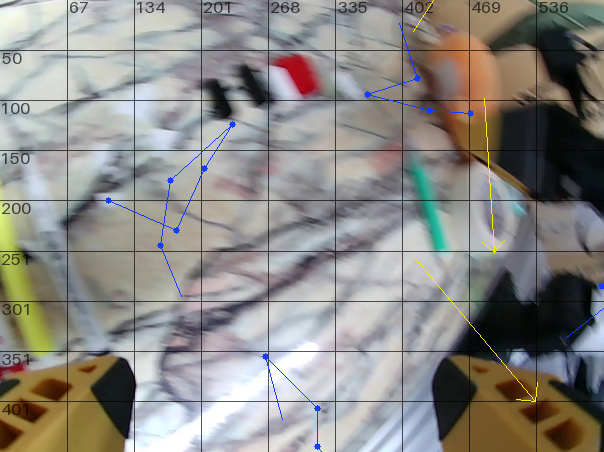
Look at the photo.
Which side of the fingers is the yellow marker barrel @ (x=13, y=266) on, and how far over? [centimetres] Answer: left: 14.8 cm
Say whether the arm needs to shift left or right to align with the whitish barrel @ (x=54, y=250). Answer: left
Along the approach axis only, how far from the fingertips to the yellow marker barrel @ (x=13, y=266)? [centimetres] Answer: about 6.3 cm
